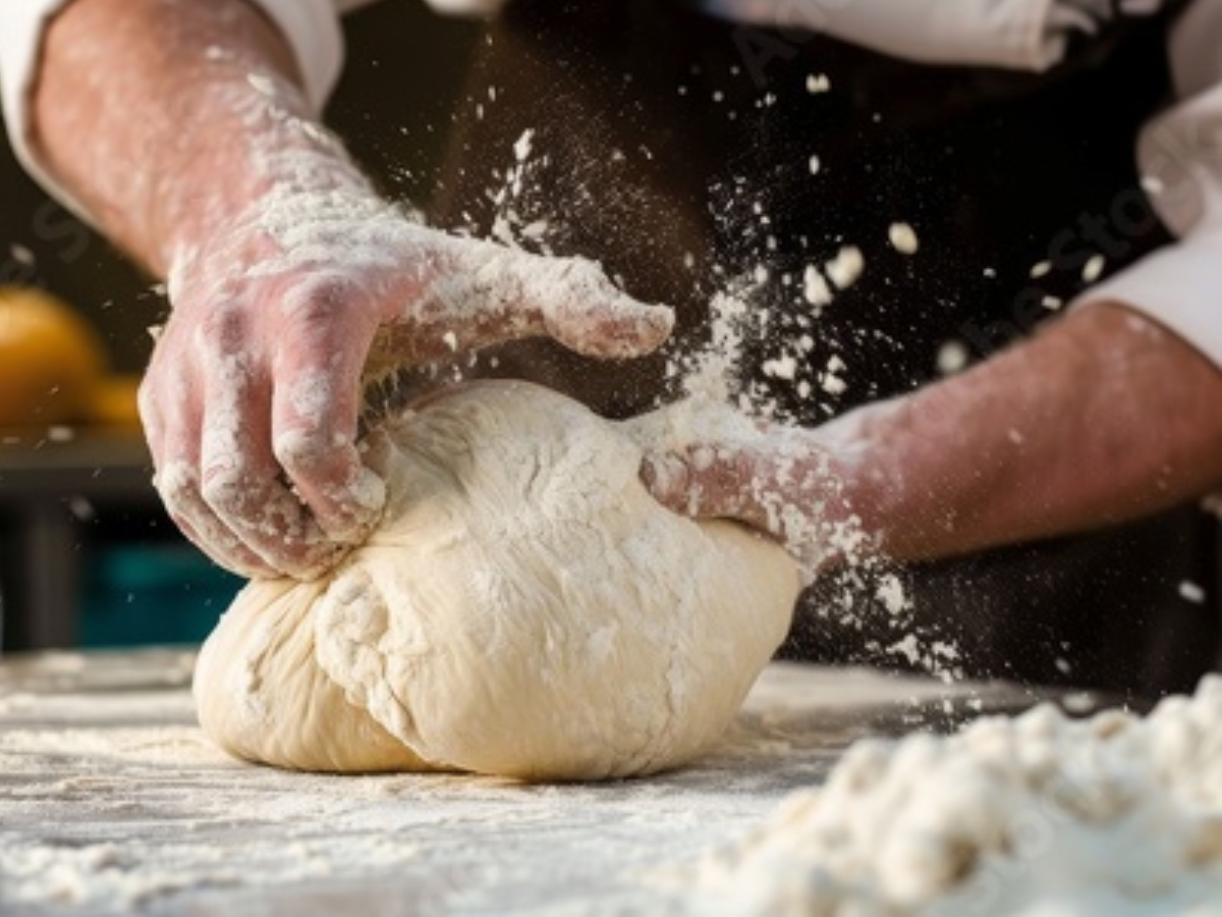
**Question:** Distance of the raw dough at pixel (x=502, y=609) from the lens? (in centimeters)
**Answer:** Approximately 114.9 centimeters

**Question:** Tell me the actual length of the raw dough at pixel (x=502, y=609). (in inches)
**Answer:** Approximately 9.3 inches

